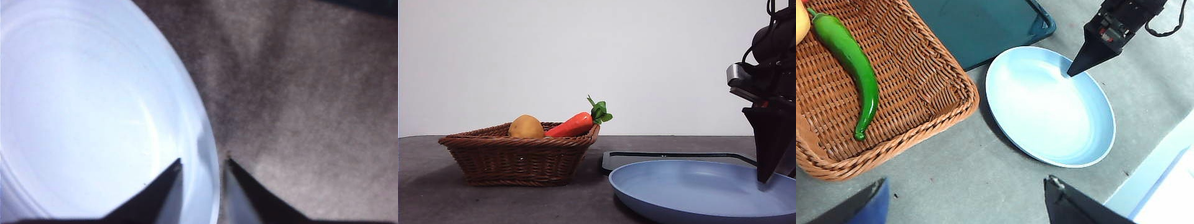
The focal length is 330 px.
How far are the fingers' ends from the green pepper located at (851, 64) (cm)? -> About 28.3 centimeters
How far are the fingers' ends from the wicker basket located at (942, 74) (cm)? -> About 26.6 centimeters
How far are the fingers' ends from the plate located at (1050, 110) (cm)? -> About 36.1 centimeters
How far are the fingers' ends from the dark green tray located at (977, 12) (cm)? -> About 44.8 centimeters
